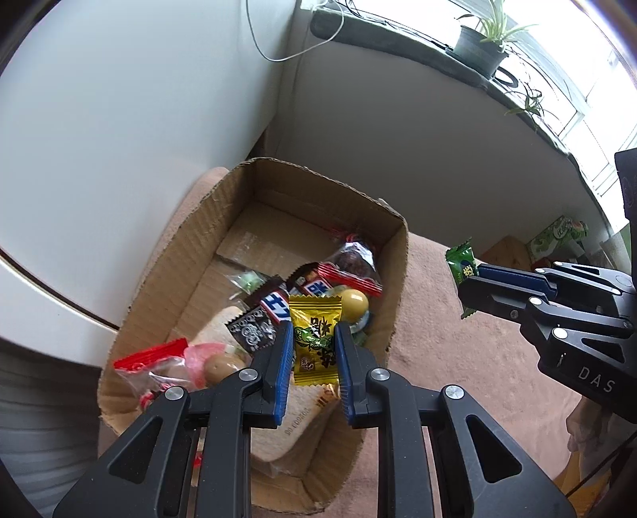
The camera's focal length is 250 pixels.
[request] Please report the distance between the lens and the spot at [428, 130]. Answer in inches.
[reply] 20.4 inches from the camera.
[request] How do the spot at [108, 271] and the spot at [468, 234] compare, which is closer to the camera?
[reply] Going with the spot at [108, 271].
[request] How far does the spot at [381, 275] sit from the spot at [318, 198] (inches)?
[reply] I'd say 3.8 inches.
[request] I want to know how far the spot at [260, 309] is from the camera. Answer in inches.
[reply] The spot at [260, 309] sits about 6.3 inches away.
